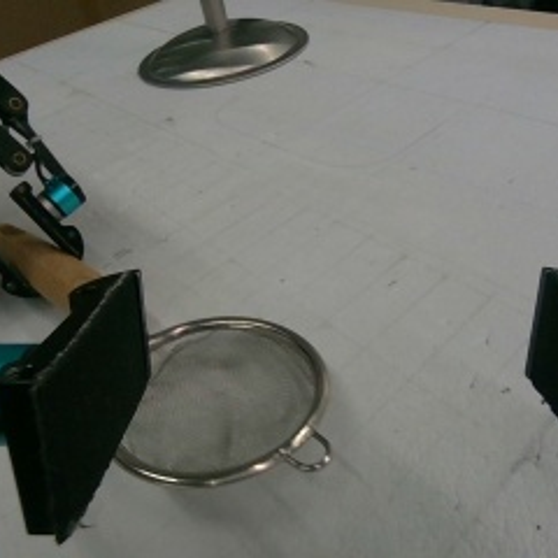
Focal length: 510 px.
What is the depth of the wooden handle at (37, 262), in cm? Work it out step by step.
Real size: about 1.8 cm
Edges: (26, 280), (48, 245)
Size in the image = sqrt((48 - 26)^2 + (280 - 245)^2) = 41 px
Depth = focal length * real size / size in the image = 510 * 1.8 / 41 = 22.4 cm
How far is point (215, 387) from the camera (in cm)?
17.2
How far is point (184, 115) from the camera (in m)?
0.351
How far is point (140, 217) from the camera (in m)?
0.261
